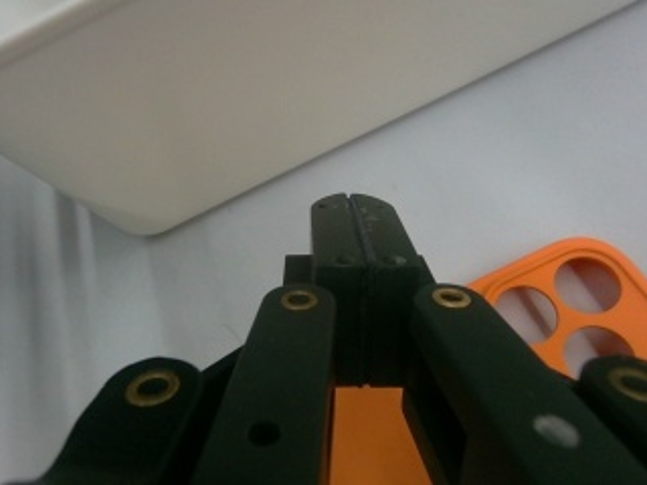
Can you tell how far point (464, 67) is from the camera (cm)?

16.3

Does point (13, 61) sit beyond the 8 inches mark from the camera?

No

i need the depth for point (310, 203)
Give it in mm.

171

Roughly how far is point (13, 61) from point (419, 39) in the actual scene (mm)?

113

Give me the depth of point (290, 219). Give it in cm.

17.0

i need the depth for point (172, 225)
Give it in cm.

17.4

